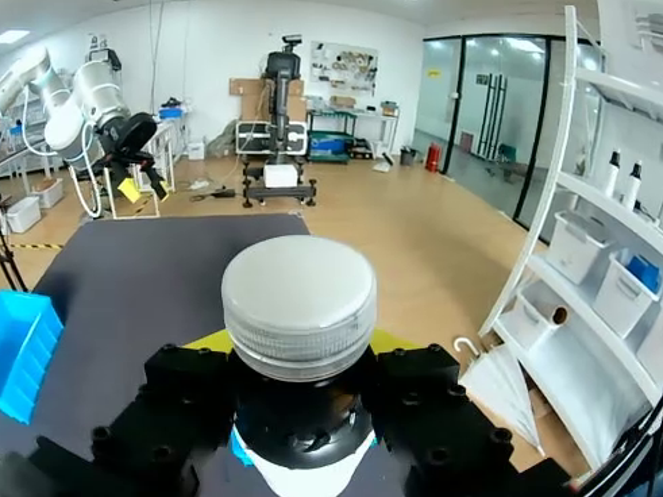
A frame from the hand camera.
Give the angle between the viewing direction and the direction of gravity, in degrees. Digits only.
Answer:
58
